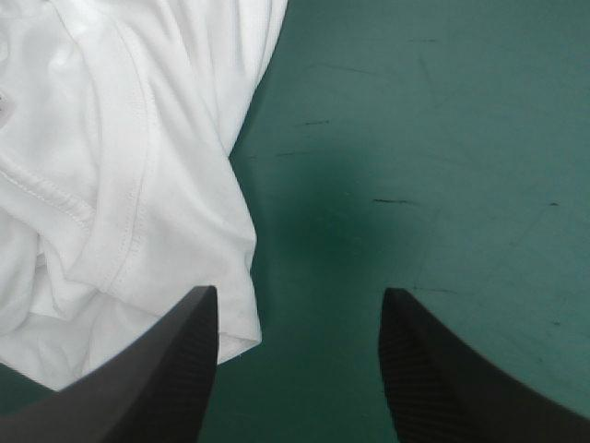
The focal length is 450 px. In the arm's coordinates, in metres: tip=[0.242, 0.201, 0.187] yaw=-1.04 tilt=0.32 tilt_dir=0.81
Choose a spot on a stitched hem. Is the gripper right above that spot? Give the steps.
Stitched hem: pixel (139, 185)
Spot straight below the gripper: (314, 252)
Offset right in the picture ≈ -0.079 m
Offset up in the picture ≈ 0.033 m
Picture right, in the arm's axes = (cos(yaw), sin(yaw)) = (cos(-1.04), sin(-1.04)) = (0.506, -0.862)
Picture up, in the arm's axes = (-sin(yaw), cos(yaw)) = (0.862, 0.506)
Move = offset right * picture right + offset up * picture up = -0.079 * (0.506, -0.862) + 0.033 * (0.862, 0.506) = (-0.012, 0.085) m
Goal = tip + move = (0.242, 0.201) + (-0.012, 0.085) = (0.230, 0.286) m
Length of the move = sqrt((-0.012)^2 + 0.085^2) = 0.086 m
Lined up (within 0.02 m)? 0.086 >= 0.02, so no
